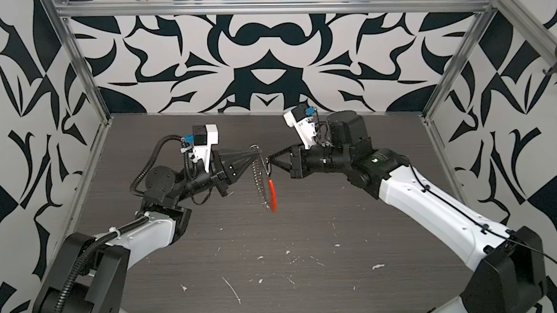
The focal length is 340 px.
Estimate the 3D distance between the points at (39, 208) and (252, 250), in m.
0.584
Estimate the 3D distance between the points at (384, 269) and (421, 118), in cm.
63.3
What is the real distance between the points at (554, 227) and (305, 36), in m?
0.789
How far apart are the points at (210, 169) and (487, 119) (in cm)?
83.4
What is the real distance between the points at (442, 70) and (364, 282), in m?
0.762
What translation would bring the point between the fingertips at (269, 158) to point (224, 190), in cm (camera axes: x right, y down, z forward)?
-9.6, 6.1, -9.1
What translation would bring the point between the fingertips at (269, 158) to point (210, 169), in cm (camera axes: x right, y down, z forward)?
-12.2, 1.8, -10.4
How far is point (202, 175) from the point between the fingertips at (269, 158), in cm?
16.9
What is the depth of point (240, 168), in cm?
71.6
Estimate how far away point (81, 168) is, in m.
1.147
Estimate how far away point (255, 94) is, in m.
1.230
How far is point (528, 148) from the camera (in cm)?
84.8
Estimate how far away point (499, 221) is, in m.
0.932
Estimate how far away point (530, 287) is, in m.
0.465
